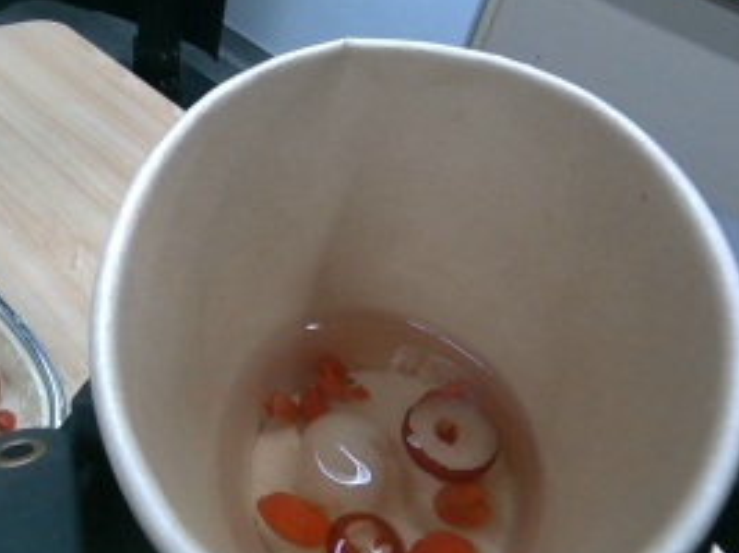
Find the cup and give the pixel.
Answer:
(518,214)

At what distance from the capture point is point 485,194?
0.383 ft

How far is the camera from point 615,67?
4.288 ft

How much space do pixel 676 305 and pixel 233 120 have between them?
2.62 inches

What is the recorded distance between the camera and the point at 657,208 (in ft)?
0.280

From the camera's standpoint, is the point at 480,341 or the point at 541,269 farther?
the point at 480,341

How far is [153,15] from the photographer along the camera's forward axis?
1519 mm

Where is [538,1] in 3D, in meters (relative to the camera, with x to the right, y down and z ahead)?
(0.360, -0.593, 1.337)

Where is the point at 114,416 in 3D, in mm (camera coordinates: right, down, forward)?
(-27, 15, 61)

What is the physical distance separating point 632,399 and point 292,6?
5.922ft

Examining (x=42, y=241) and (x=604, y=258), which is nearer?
(x=604, y=258)

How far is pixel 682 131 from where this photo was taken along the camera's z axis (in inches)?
50.72

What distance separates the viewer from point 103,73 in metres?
0.549

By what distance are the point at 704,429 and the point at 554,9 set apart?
143.0 cm

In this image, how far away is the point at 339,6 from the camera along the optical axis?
1.612 m

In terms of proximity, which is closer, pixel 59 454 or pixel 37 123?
pixel 59 454

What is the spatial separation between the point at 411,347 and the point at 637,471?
81 mm

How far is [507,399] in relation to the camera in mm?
141
